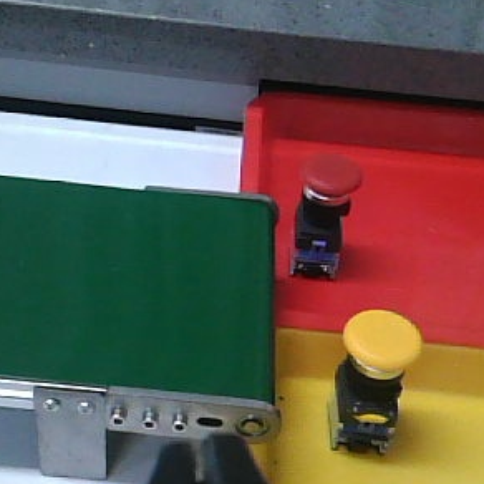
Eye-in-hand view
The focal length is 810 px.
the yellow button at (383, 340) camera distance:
39.2 centimetres
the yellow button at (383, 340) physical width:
3.7 centimetres
